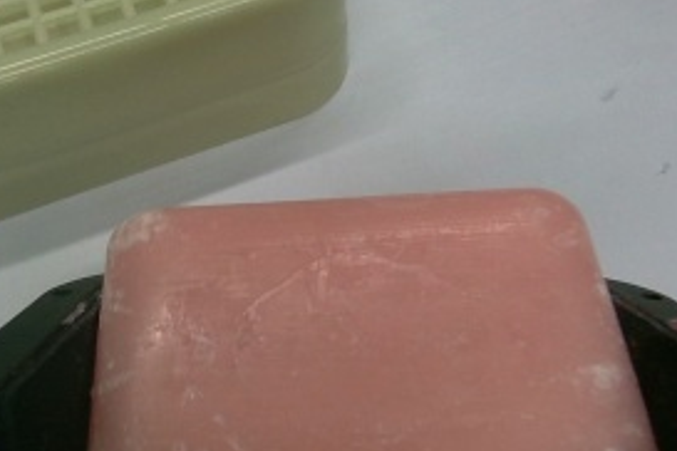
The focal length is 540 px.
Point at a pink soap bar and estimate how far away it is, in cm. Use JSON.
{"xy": [368, 402], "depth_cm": 6.8}
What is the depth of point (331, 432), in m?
0.066
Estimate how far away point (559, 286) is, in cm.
7.4
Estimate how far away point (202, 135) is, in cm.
11.8
